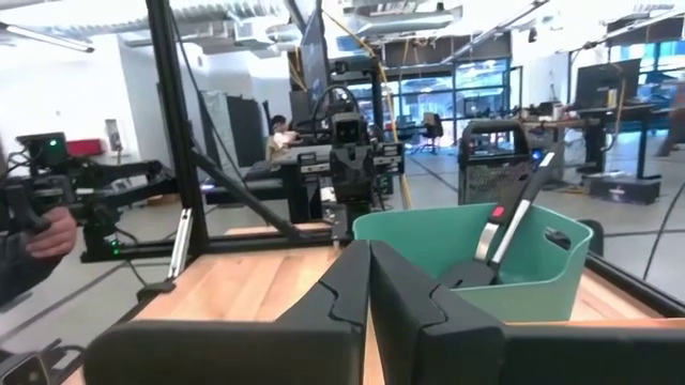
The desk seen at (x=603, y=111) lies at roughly 363 centimetres from the camera.
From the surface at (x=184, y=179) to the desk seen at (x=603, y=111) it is 434 centimetres.
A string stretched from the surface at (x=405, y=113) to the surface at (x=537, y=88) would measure 192 centimetres.
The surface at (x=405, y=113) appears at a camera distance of 516 centimetres.
